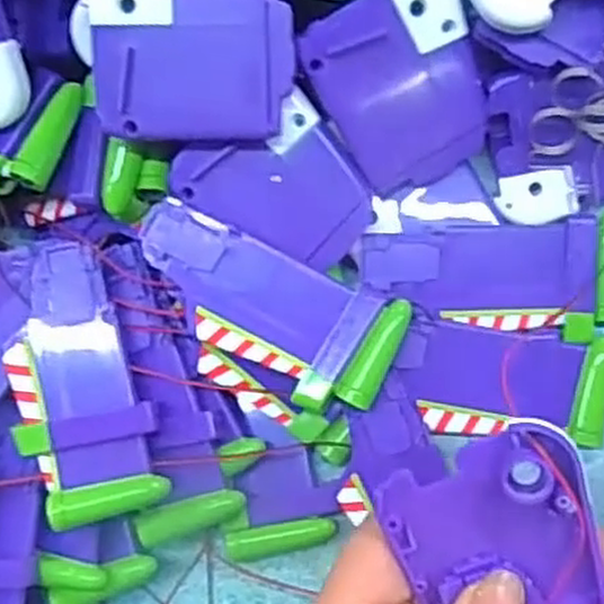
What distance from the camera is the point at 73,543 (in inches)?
11.38

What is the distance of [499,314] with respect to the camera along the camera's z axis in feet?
0.935

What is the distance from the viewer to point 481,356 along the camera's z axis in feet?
0.928

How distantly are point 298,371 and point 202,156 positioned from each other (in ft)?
0.253

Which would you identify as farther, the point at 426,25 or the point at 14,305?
the point at 14,305

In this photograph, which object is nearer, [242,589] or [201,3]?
[201,3]

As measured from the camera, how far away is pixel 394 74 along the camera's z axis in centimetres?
27.0

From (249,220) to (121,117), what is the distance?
5.0 cm

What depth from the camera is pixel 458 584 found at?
21.2 cm

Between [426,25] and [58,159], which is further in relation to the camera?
[58,159]

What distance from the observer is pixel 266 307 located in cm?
27.7

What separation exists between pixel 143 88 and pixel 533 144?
12.7 centimetres

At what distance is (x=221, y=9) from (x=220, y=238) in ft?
0.229

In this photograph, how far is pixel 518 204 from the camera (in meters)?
0.289

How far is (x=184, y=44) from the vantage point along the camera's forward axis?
268 mm

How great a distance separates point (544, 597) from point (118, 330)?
16.1 cm

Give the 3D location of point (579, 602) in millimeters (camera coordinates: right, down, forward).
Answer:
(73, 79, 211)

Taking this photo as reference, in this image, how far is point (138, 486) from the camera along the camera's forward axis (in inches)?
11.10

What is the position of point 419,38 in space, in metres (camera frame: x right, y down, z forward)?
(0.038, -0.082, 0.266)

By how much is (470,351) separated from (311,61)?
0.108 m

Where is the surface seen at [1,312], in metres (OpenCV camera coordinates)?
(-0.100, 0.004, 0.294)
